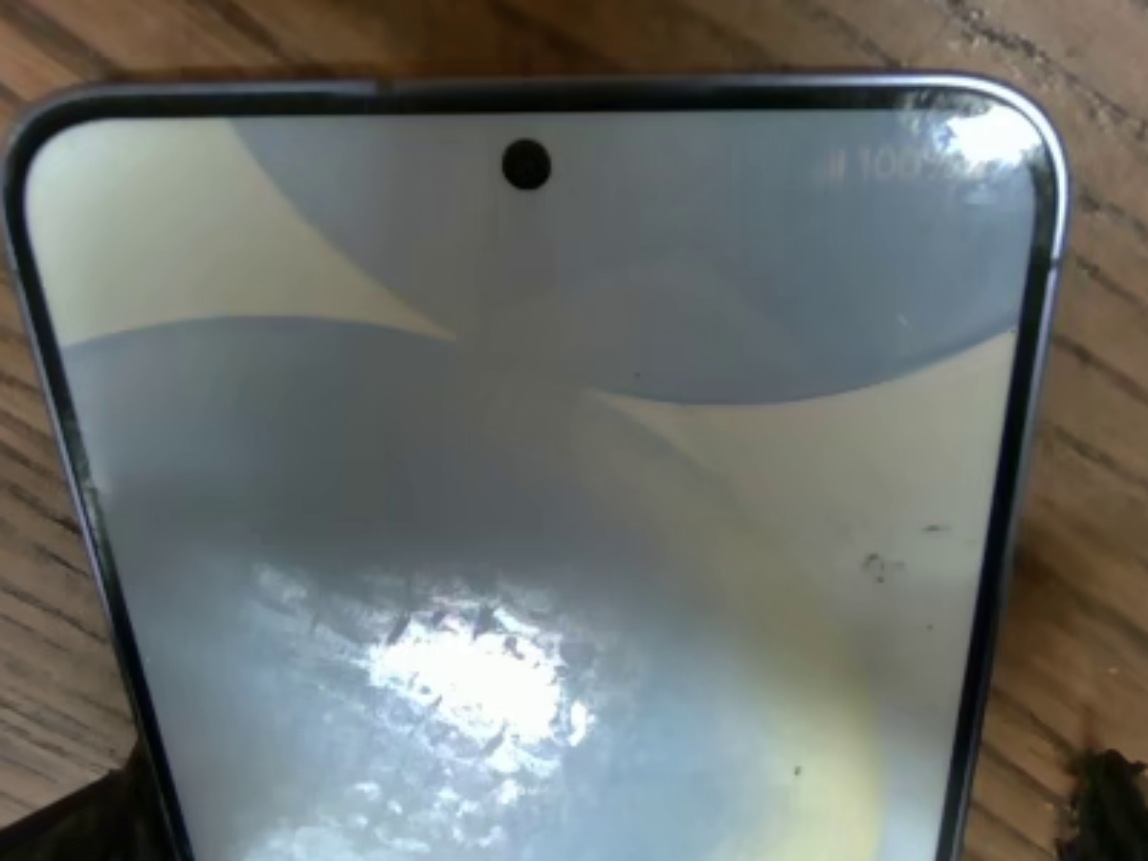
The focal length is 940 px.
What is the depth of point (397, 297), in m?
0.07
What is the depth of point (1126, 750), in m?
0.10
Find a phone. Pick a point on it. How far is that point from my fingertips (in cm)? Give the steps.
Where the fingertips would meet: pixel (633, 813), depth ≈ 9.5 cm
Phone: pixel (540, 363), depth ≈ 7.6 cm
Ahead = object depth − fingertip depth = 7.6 − 9.5 = -1.9 cm
Right of the fingertips ≈ -0.7 cm
Down from the fingertips ≈ -4.3 cm
Straight-line distance = √(ahead² + right² + down²) = √((-1.9)² + (-0.7)² + (-4.3)²) = 4.8 cm
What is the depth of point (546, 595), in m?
0.08
